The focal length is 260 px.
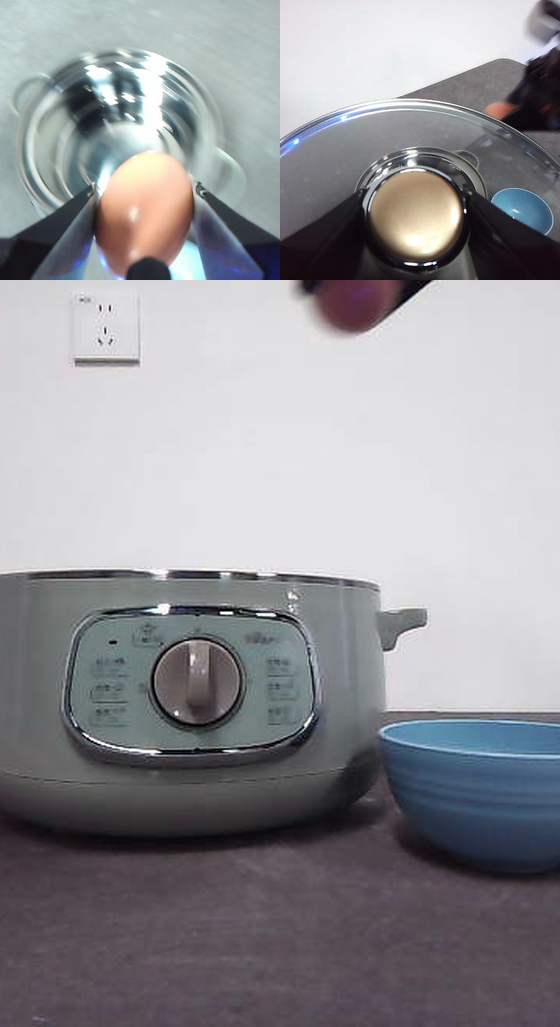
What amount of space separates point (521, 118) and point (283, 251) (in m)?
0.34

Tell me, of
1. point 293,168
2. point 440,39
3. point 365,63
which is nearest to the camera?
point 293,168

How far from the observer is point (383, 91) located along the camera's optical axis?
3.099ft

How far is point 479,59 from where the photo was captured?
1.14m

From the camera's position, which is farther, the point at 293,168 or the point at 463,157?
the point at 463,157

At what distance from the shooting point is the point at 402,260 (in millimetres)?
89

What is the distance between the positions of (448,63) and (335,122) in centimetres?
92.8

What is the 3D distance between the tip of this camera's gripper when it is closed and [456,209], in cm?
2.7

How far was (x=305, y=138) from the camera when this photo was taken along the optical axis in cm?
17.9

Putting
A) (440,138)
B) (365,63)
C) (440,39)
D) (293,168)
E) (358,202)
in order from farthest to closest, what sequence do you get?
(440,39) → (365,63) → (440,138) → (293,168) → (358,202)

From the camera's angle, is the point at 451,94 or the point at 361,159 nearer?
the point at 361,159

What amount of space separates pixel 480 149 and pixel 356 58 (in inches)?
28.24

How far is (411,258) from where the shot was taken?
3.53 inches

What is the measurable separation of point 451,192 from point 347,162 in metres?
0.10

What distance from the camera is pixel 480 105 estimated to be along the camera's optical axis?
3.004 feet

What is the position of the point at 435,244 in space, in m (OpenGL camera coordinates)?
(0.006, -0.036, -0.092)

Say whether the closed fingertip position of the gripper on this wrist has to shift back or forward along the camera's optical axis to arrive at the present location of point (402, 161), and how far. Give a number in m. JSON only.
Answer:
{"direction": "forward", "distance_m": 0.061}

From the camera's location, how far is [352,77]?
2.776ft

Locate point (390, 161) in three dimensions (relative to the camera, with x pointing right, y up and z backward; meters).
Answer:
(-0.020, -0.015, -0.183)

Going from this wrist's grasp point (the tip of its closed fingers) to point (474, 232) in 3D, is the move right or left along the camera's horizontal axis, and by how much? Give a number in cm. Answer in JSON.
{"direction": "right", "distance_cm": 2.3}

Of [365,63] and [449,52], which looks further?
[449,52]

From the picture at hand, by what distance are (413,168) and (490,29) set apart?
110.4 cm

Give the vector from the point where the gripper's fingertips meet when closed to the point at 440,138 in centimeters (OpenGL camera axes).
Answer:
(1.7, 3.1, -7.1)

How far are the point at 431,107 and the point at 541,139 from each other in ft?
2.20

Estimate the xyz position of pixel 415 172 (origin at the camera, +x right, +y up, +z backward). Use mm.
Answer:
(-2, -13, -109)

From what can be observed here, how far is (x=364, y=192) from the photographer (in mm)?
118

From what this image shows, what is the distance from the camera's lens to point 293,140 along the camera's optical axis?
6.95 inches
